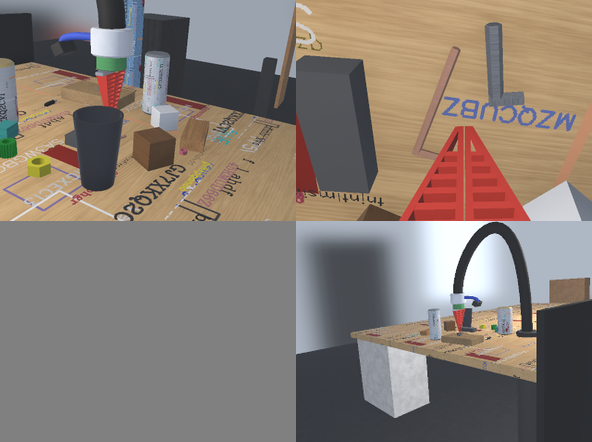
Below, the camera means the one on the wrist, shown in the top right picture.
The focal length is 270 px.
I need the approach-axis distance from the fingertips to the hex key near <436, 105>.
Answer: About 0.7 centimeters, forward only.
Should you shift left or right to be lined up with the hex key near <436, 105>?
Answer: Pretty sure it's left.
